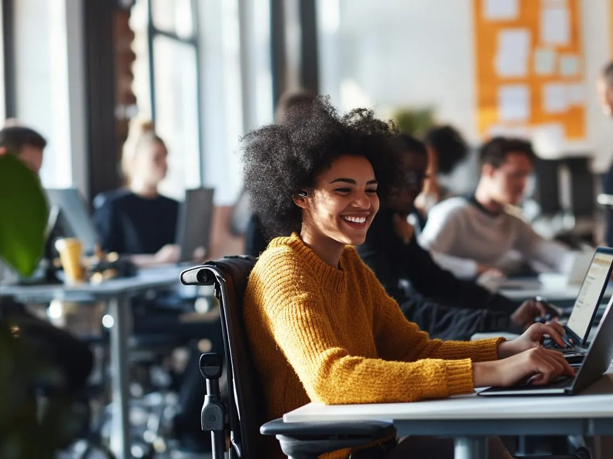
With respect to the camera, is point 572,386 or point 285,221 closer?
point 572,386

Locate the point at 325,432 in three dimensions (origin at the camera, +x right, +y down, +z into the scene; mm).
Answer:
(25, 267, 1288)

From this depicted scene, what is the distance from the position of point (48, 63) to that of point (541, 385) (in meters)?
3.97

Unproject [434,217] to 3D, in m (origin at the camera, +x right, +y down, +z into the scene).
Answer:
(0.54, -0.05, 4.14)

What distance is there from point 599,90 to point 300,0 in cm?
531

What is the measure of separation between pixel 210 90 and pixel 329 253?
6.22 m

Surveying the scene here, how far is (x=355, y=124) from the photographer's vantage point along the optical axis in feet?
5.88

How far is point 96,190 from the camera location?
16.9 feet

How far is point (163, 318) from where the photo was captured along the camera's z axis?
4169 millimetres

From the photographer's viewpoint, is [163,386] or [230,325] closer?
[230,325]

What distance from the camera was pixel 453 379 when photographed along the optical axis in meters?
1.42

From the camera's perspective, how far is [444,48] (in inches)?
388

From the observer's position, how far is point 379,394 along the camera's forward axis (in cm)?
141

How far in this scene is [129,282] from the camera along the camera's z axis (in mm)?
3576

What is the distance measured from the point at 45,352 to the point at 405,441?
1.25 metres

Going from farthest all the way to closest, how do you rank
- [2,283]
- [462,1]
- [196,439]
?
[462,1] → [196,439] → [2,283]

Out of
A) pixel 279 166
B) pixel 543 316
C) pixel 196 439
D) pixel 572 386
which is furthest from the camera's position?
pixel 196 439

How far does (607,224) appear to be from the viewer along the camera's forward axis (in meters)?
4.27

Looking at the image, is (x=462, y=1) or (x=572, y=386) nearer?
(x=572, y=386)

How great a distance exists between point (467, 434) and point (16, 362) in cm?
83

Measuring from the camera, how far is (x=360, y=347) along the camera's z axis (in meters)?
1.73

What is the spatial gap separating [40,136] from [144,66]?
2.77 meters

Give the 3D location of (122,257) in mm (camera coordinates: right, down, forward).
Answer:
(-764, 118, 4096)
